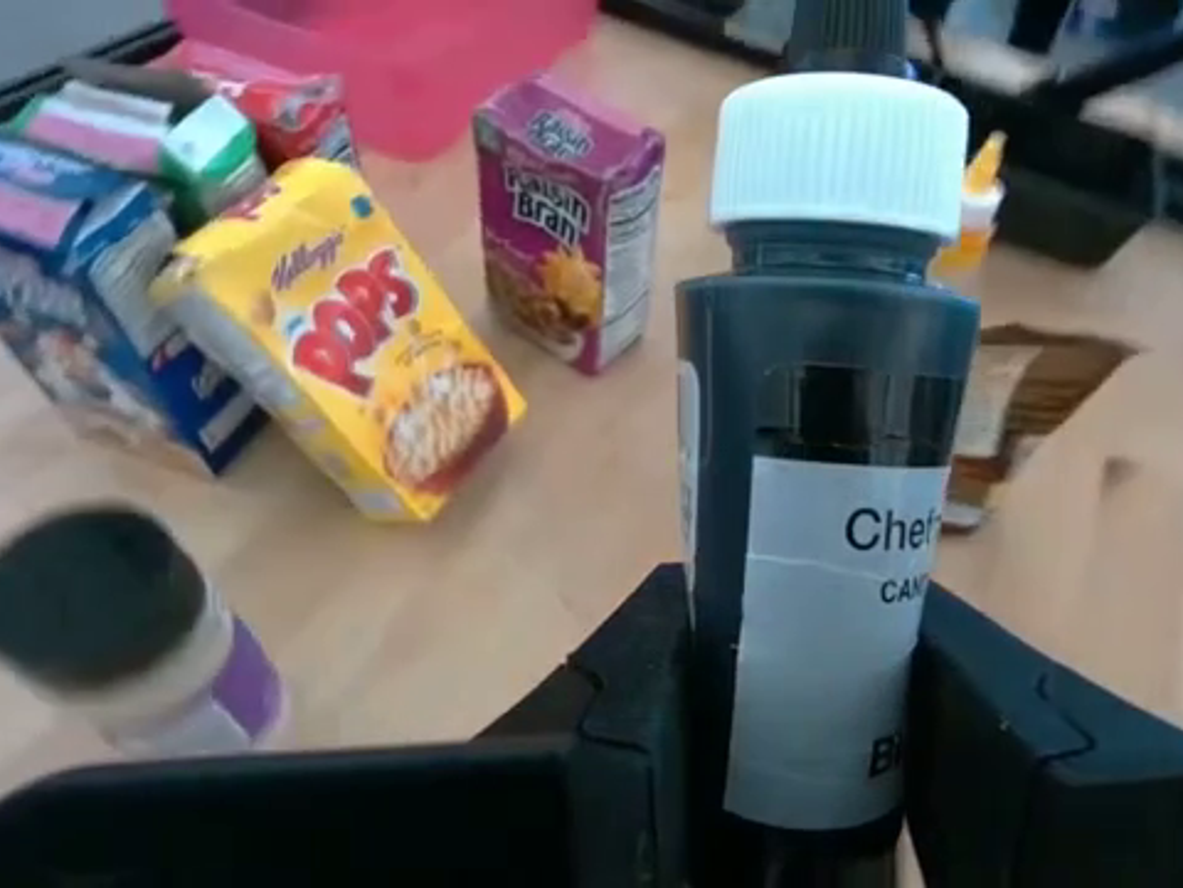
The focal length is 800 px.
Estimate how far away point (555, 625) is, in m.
0.322
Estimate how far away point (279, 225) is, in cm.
27.1
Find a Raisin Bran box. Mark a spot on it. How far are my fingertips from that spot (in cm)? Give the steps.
Where the fingertips would meet: at (785, 592), depth ≈ 11.0 cm
Raisin Bran box: at (570, 159), depth ≈ 32.0 cm
Forward = object depth - fingertip depth = 32.0 - 11.0 = 21.0 cm
Right of the fingertips ≈ -6.7 cm
Down from the fingertips ≈ -13.7 cm
Straight-line distance = √(forward² + right² + down²) = √(21.0² + (-6.7)² + (-13.7)²) = 26.0 cm
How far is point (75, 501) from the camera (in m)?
0.325
